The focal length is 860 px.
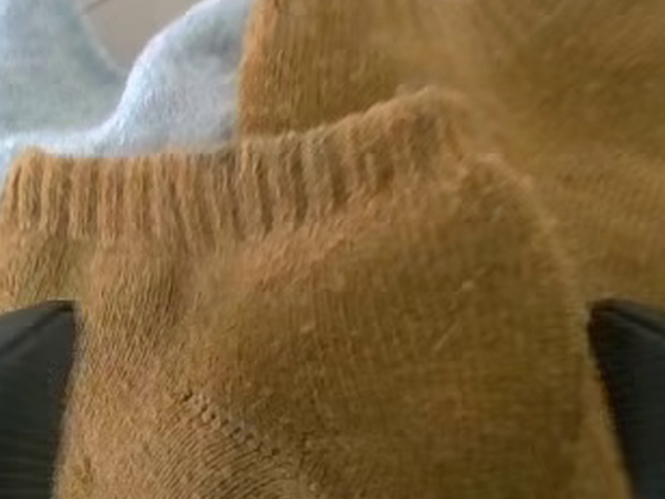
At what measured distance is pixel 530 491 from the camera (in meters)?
0.098

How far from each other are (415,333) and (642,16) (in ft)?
0.246

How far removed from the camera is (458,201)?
0.100 meters

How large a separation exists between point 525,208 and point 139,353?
0.054 metres

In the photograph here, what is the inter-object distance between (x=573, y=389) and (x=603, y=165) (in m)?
0.048

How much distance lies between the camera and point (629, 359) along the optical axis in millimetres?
99

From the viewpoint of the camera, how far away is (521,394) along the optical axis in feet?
0.321

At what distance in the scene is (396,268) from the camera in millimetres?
101

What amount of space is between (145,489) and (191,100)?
74 mm

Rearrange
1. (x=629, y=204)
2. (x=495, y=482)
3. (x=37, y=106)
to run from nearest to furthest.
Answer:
(x=495, y=482) < (x=629, y=204) < (x=37, y=106)

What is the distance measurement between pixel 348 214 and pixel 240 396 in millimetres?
26

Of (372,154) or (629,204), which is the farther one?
(629,204)

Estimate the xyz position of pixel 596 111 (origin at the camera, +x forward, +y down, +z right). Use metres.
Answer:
(0.140, -0.022, 0.042)

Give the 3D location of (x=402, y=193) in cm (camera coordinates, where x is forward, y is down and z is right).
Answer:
(10.3, -0.7, 0.8)

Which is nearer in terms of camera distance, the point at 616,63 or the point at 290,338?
the point at 290,338

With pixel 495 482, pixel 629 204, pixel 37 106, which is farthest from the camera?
pixel 37 106

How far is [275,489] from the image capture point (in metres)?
0.101

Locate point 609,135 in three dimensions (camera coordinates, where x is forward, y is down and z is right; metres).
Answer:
(0.139, -0.018, 0.043)

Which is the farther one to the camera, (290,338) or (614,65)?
(614,65)

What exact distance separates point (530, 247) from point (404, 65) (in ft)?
0.144

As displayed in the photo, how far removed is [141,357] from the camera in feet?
0.374

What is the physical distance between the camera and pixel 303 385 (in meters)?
0.102

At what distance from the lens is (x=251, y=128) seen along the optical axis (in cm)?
12.9
